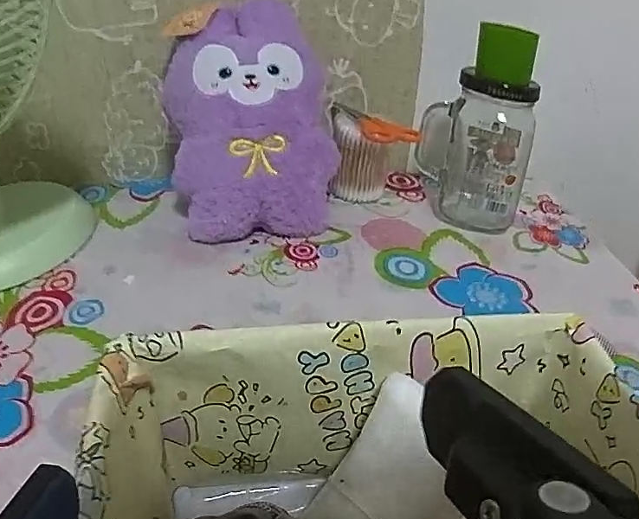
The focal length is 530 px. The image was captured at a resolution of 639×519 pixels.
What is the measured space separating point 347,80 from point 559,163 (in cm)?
29.5

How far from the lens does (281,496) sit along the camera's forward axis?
21.8 cm

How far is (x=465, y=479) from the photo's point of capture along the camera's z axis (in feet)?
0.256

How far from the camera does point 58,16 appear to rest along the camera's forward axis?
16.65 inches

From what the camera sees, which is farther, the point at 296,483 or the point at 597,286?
the point at 597,286

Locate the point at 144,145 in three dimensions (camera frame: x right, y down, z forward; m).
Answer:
(-0.175, -0.118, 0.511)

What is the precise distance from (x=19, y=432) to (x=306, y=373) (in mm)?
177

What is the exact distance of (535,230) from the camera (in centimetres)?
48.6

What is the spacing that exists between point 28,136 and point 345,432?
0.450 metres

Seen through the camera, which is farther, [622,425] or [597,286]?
[597,286]

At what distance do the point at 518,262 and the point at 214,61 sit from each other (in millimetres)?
301

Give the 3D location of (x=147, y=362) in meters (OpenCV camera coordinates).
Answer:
(-0.061, 0.036, 0.180)

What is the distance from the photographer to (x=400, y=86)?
1.748 feet

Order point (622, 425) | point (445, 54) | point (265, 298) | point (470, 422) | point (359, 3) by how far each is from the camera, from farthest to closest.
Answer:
point (445, 54)
point (359, 3)
point (265, 298)
point (622, 425)
point (470, 422)

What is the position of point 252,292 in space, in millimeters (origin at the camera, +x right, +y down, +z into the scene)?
(-47, 23, 372)

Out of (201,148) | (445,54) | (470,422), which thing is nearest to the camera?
(470,422)

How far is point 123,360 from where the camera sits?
174 millimetres

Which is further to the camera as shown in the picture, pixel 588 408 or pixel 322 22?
pixel 322 22

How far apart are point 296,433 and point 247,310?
0.157 metres

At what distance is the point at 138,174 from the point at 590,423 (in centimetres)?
47.3

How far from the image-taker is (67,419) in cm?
26.1

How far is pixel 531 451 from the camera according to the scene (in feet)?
0.250

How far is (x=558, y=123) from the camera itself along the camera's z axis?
59.0cm
